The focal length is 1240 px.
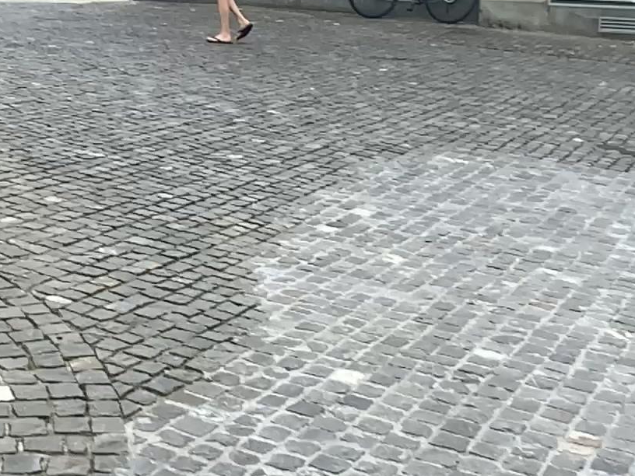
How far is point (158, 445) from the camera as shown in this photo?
3400 mm

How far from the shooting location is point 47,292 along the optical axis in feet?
15.2

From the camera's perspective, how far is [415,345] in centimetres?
445

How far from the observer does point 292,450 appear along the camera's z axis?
3458mm

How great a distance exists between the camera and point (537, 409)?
4006mm

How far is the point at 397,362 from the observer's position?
426cm

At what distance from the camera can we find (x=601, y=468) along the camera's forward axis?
3.61m
